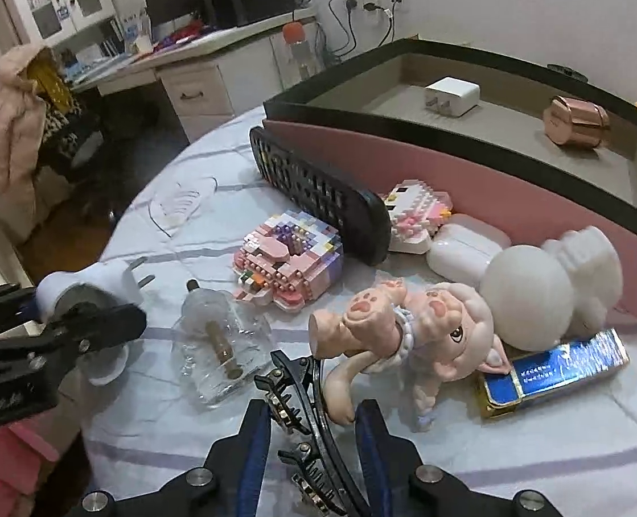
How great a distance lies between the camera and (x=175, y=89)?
1.039 m

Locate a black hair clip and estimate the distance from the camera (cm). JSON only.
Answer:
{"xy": [323, 446], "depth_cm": 10.3}

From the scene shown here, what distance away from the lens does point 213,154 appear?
0.305 m

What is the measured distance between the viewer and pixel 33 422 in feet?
1.634

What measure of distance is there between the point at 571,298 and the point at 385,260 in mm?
99

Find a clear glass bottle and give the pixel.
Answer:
(221, 343)

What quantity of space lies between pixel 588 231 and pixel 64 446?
0.932m

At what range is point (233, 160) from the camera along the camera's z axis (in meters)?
0.290

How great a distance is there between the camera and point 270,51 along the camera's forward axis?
1040mm

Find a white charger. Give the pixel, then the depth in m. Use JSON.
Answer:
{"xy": [451, 95], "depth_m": 0.284}

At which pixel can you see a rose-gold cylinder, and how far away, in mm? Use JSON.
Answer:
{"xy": [576, 121], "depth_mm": 222}

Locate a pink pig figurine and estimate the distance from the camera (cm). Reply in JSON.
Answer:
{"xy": [409, 326], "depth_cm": 11.4}

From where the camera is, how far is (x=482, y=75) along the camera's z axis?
0.313 meters

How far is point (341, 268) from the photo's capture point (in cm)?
18.0

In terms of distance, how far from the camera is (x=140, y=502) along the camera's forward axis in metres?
0.060

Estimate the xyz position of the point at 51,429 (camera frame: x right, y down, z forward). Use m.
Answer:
(-0.592, 0.343, 0.535)

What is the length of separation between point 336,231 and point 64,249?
1.908m

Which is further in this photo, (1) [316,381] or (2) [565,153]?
(2) [565,153]

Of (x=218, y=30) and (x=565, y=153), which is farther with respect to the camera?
(x=218, y=30)

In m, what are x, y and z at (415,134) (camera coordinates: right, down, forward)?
(0.052, -0.069, 0.178)

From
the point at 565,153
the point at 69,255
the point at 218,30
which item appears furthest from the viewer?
the point at 69,255

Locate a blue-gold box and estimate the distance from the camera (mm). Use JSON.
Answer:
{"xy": [551, 372], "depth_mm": 118}
